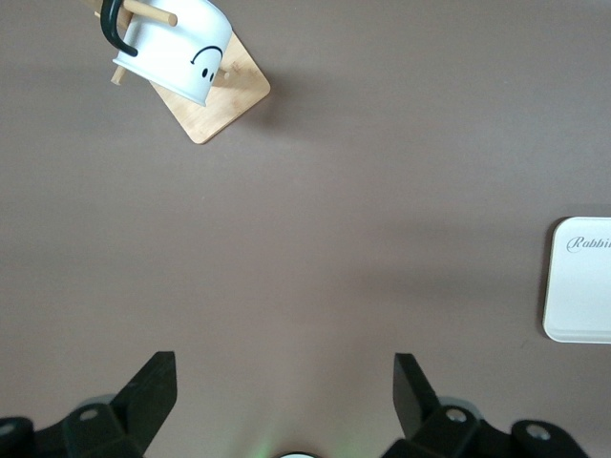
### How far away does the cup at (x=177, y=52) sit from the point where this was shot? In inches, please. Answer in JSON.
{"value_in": 13.4}

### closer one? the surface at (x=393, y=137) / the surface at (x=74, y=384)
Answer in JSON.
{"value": "surface at (x=393, y=137)"}

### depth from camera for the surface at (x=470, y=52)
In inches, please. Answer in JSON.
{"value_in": 23.0}

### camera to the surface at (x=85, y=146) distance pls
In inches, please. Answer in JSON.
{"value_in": 25.5}

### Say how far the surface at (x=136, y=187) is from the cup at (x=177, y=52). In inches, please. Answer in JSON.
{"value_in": 14.8}

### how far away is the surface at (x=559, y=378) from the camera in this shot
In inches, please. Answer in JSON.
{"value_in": 26.1}

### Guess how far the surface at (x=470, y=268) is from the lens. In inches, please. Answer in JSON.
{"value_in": 25.2}

